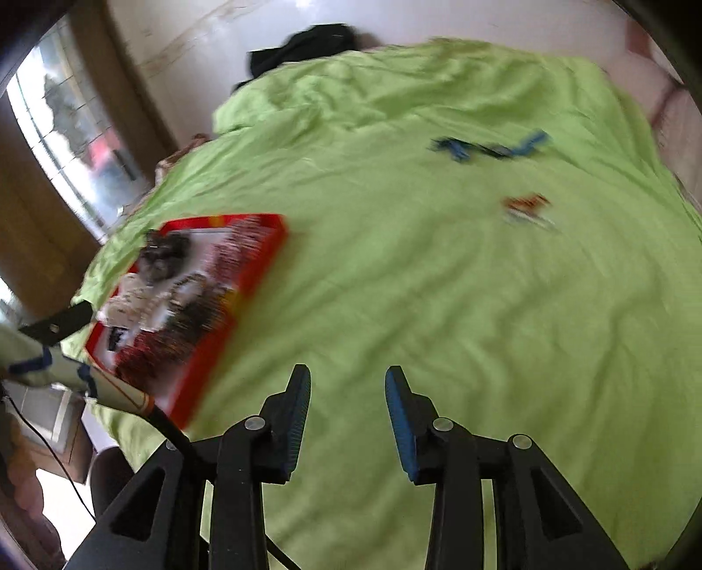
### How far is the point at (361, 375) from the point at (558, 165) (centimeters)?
approx. 44.0 cm

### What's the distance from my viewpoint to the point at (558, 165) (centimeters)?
approx. 29.0 cm

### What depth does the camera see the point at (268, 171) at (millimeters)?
approx. 448 mm

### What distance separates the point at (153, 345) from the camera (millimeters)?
approx. 209 mm

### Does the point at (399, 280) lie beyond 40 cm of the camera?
no

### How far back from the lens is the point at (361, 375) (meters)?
approx. 0.196 m

